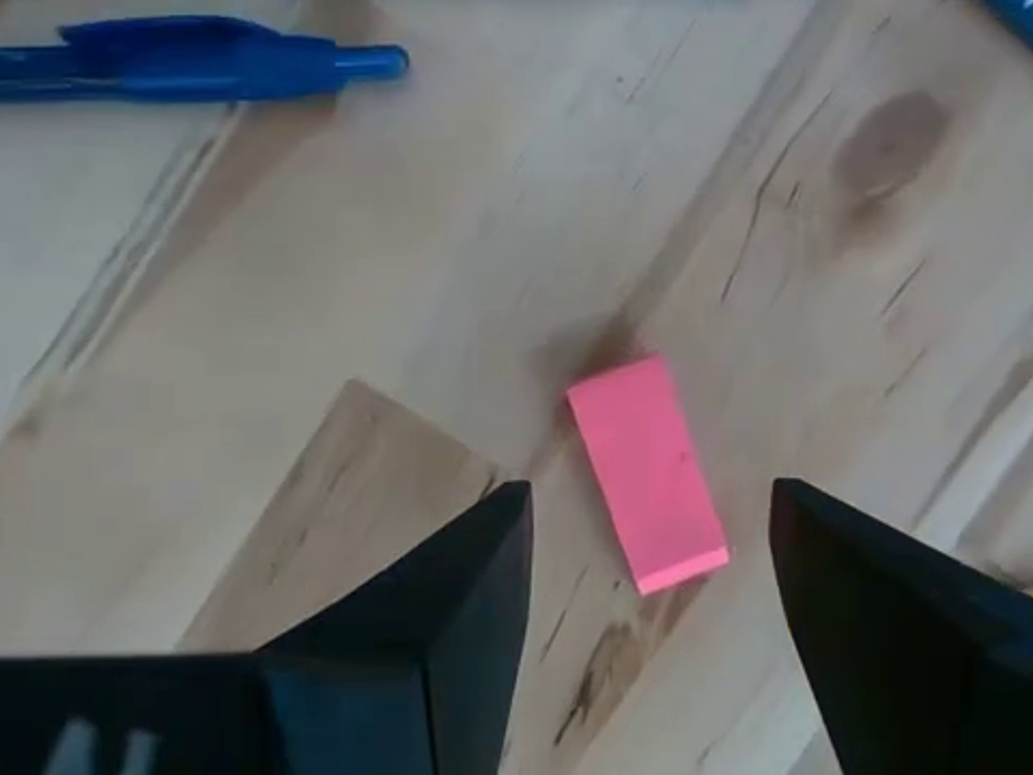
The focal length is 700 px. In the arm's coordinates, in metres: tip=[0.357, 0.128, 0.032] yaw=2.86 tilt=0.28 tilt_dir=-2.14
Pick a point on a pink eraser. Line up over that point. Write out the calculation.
Pink eraser: pixel (627, 407)
Spot straight below the gripper: (629, 464)
Error right in the picture ≈ -0.001 m
Error up in the picture ≈ 0.011 m
Picture right, in the arm's axes = (cos(yaw), sin(yaw)) = (cos(2.86), sin(2.86)) = (-0.961, 0.278)
Picture up, in the arm's axes = (-sin(yaw), cos(yaw)) = (-0.278, -0.961)
Move = error right × picture right + error up × picture up = -0.001 × (-0.961, 0.278) + 0.011 × (-0.278, -0.961) = (-0.002, -0.011) m
New position = tip + move = (0.357, 0.128) + (-0.002, -0.011) = (0.355, 0.117) m
Length of the move = √((-0.002)² + (-0.011)²) = 0.011 m
Lined up already (within 0.02 m)? 0.011 < 0.02, so yes
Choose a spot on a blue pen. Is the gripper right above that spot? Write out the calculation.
Blue pen: pixel (166, 57)
Spot straight below the gripper: (629, 464)
Error right in the picture ≈ -0.086 m
Error up in the picture ≈ 0.076 m
Picture right, in the arm's axes = (cos(yaw), sin(yaw)) = (cos(2.86), sin(2.86)) = (-0.961, 0.278)
Picture up, in the arm's axes = (-sin(yaw), cos(yaw)) = (-0.278, -0.961)
Move = error right × picture right + error up × picture up = -0.086 × (-0.961, 0.278) + 0.076 × (-0.278, -0.961) = (0.062, -0.097) m
New position = tip + move = (0.357, 0.128) + (0.062, -0.097) = (0.419, 0.031) m
Length of the move = √(0.062² + (-0.097)²) = 0.115 m
Lined up (within 0.02 m)? 0.115 ≥ 0.02, so no
